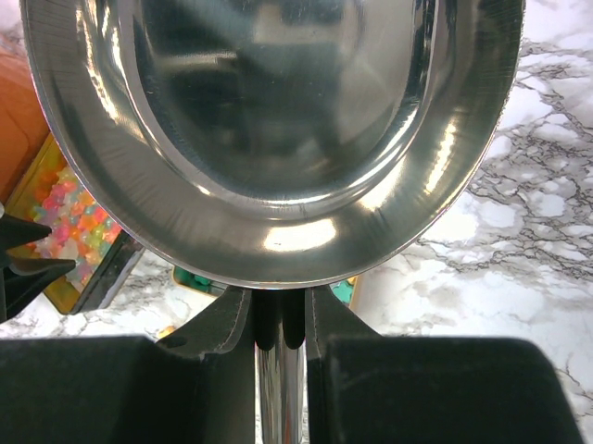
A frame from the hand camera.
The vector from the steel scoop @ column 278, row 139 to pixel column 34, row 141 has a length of 45.0 centimetres.
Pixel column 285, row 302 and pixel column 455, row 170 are 6.7 centimetres apart.
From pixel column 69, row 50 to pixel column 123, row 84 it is 1.6 centimetres.
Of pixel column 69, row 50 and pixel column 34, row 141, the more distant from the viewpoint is pixel column 34, row 141.
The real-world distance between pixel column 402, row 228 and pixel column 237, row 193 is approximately 5.6 centimetres.
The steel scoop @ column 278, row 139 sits 12.6 centimetres from the camera.
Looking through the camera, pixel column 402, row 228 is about 11.5 centimetres away.
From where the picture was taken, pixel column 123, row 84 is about 11.0 centimetres away.
